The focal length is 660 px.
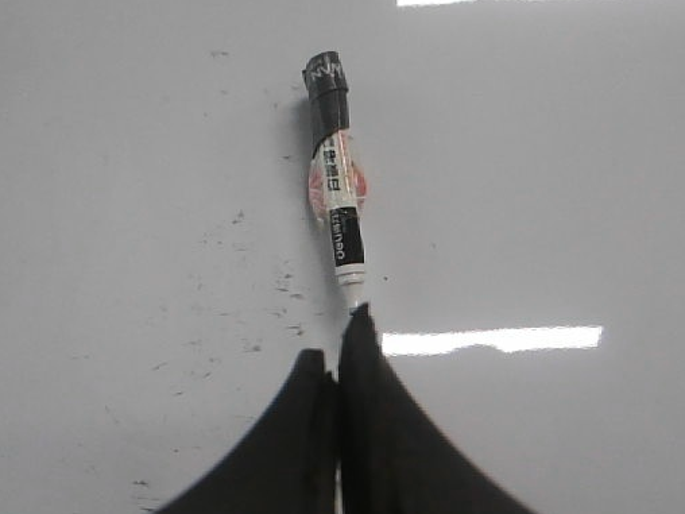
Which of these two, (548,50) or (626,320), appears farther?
(548,50)

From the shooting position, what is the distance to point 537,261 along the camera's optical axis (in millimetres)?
342

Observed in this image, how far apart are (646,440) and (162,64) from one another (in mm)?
314

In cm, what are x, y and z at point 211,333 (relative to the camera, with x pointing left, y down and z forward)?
(6.6, 3.8, 33.3)

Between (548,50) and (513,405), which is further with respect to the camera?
(548,50)

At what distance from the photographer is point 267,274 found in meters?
0.338

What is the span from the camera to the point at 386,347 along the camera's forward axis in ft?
1.094

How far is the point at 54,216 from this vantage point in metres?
0.341

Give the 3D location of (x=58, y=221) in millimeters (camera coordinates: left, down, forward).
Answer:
(145, -18, 341)

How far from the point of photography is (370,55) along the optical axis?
35.9cm

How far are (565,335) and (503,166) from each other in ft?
0.304

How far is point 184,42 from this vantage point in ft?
1.176

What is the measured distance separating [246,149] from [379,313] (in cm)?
11.2

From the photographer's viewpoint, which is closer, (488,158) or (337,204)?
(337,204)

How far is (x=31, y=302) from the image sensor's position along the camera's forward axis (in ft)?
1.095

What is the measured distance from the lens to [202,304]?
1.099 feet

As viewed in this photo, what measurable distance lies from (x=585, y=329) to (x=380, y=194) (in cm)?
12.4
